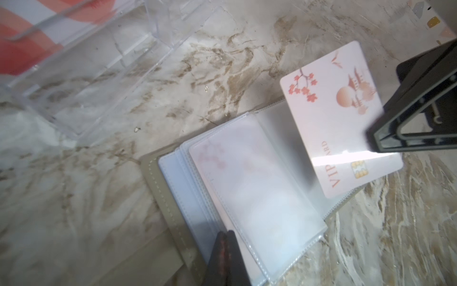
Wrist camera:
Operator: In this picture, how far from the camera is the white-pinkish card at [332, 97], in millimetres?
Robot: 110mm
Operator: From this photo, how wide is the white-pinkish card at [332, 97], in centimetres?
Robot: 5.7cm
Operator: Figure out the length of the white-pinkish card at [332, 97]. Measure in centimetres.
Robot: 8.6cm
